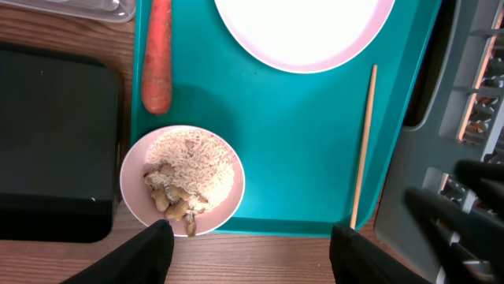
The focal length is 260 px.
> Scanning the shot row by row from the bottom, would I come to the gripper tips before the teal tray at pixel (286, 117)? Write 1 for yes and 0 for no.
1
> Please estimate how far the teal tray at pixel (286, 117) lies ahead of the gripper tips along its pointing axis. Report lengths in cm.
about 20.8cm
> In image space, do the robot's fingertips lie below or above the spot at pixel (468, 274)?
above
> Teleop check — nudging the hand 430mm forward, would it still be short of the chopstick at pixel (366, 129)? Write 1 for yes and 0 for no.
0
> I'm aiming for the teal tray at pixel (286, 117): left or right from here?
right
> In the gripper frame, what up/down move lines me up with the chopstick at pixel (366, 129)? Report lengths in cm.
down: 4.8cm
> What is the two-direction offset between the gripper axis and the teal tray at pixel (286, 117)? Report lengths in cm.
right: 3.9cm, down: 3.1cm
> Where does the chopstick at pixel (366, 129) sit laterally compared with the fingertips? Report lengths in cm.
right: 13.7cm
